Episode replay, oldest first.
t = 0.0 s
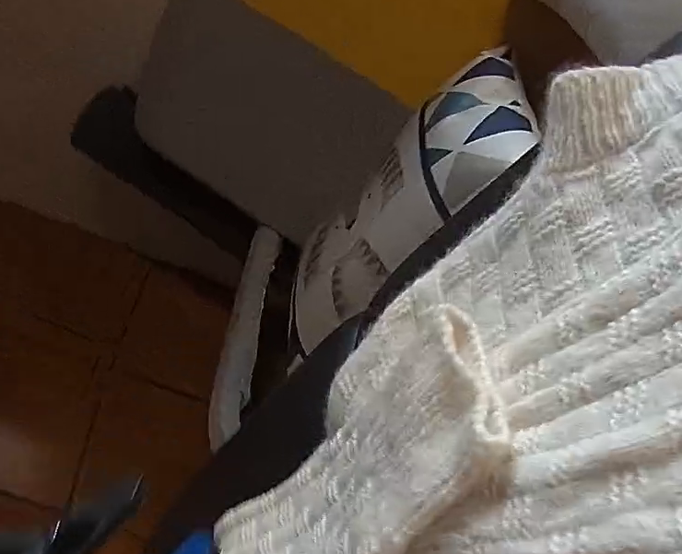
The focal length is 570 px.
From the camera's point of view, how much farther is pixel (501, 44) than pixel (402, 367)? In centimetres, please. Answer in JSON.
{"result_cm": 47.5}
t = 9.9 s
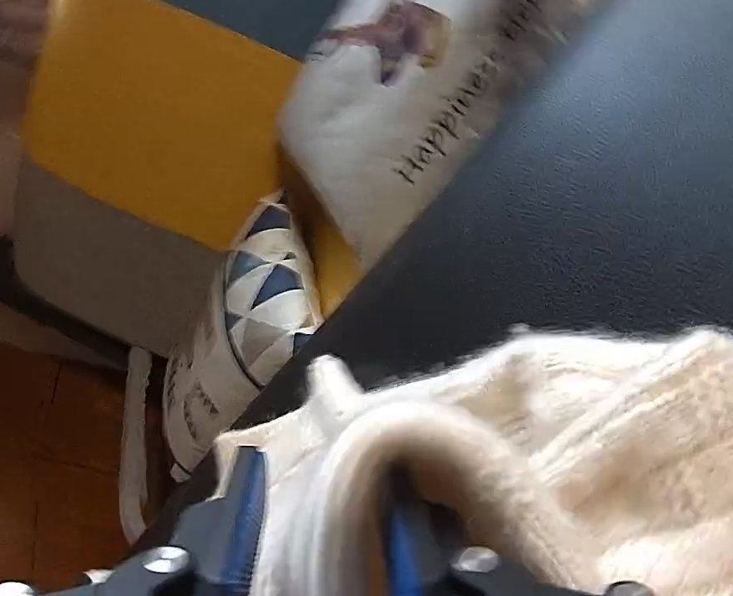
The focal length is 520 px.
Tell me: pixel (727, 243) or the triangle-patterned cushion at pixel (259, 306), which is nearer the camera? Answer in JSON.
{"result": "pixel (727, 243)"}
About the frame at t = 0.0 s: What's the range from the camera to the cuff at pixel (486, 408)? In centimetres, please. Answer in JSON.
{"result_cm": 18.3}
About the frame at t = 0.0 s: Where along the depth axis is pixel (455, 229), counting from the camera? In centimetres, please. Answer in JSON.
{"result_cm": 34.6}
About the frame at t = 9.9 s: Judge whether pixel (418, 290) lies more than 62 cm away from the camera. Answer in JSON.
{"result": false}
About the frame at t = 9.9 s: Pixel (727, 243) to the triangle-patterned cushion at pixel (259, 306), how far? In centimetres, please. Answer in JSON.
{"result_cm": 62.2}
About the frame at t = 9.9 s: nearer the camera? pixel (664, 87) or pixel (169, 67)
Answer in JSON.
{"result": "pixel (664, 87)"}
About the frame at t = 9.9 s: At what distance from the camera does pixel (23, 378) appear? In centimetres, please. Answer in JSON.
{"result_cm": 136.8}
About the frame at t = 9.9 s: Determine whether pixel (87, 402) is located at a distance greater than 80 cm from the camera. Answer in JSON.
{"result": true}
